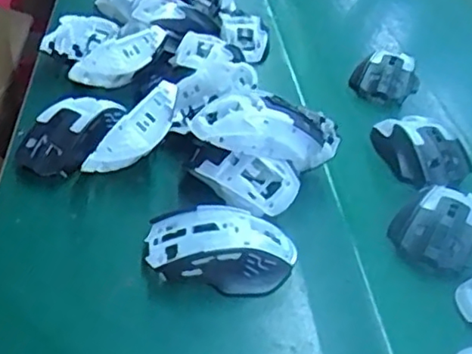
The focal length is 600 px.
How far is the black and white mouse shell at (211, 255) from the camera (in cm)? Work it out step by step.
Endpoints: (148, 231), (294, 266)
Real size ≈ 11.4 cm
Size in pixels = √((294 - 148)² + (266 - 231)²) = 150 px
Depth = focal length · real size / size in pixels = 600 · 11.4 / 150 = 45.6 cm
